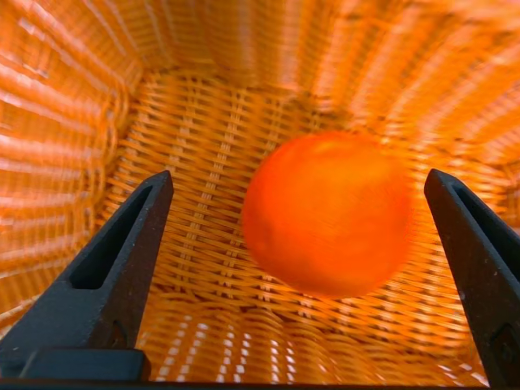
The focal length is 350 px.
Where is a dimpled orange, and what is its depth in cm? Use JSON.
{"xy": [327, 205], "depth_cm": 13.5}
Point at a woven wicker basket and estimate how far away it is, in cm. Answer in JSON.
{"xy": [94, 92], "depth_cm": 17.6}
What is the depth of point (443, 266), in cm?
20.5
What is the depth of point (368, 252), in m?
0.14
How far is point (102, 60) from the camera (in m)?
0.17
